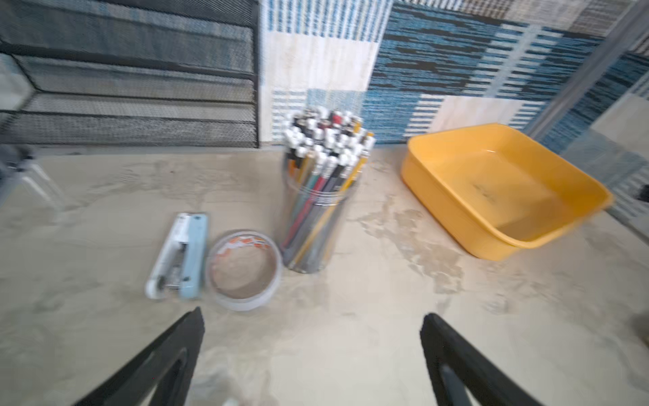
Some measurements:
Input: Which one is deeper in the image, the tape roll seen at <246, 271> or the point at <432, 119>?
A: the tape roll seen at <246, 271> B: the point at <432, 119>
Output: B: the point at <432, 119>
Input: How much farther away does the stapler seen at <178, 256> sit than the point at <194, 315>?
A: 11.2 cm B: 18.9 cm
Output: B: 18.9 cm
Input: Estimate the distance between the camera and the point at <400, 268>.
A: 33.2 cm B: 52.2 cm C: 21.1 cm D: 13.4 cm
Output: A: 33.2 cm
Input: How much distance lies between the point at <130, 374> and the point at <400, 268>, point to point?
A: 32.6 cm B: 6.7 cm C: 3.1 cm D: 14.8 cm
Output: A: 32.6 cm
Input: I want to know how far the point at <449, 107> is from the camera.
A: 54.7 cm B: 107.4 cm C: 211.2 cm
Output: A: 54.7 cm
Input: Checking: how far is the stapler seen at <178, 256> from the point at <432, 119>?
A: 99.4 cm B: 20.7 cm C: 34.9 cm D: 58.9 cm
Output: D: 58.9 cm
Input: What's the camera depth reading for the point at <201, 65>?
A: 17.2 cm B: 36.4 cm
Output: B: 36.4 cm
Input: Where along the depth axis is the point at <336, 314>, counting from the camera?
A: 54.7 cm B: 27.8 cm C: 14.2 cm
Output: B: 27.8 cm
